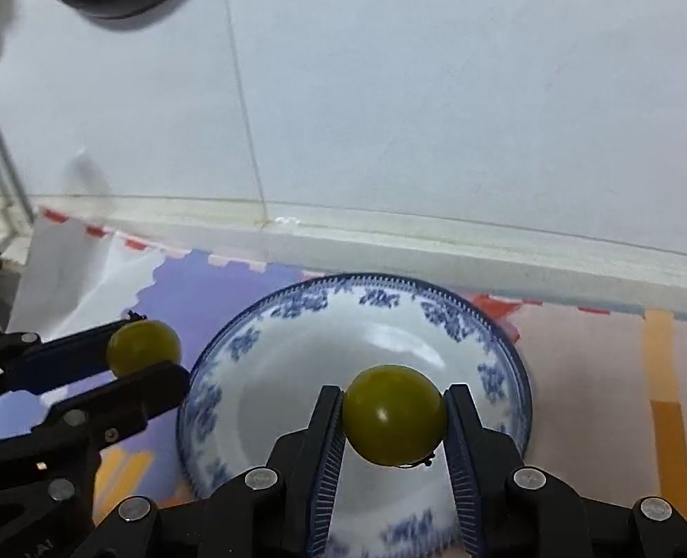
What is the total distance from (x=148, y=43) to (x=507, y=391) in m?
0.37

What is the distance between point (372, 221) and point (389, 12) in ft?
0.51

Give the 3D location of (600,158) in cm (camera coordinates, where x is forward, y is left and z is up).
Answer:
(22.8, -15.9, 7.7)

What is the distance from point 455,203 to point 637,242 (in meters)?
0.14

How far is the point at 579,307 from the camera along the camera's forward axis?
0.913ft

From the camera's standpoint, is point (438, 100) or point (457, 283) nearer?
point (438, 100)

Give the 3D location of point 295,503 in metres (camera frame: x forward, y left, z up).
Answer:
(0.074, 0.010, -0.042)

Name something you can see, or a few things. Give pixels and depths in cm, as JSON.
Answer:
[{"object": "plate", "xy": [255, 402], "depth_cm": 26.7}]

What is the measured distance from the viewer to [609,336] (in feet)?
0.85

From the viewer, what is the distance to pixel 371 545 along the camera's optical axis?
182 millimetres

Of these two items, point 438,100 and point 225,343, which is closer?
point 438,100

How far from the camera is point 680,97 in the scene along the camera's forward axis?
0.18 metres

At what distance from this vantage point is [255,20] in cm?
24.8

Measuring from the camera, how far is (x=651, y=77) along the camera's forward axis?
0.595 feet

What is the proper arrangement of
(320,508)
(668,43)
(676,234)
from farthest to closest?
(676,234)
(668,43)
(320,508)

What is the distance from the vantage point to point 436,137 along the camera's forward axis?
0.26 metres

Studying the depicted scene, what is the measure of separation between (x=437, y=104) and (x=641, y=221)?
161 mm

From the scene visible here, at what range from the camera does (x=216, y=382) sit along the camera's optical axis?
0.28 m
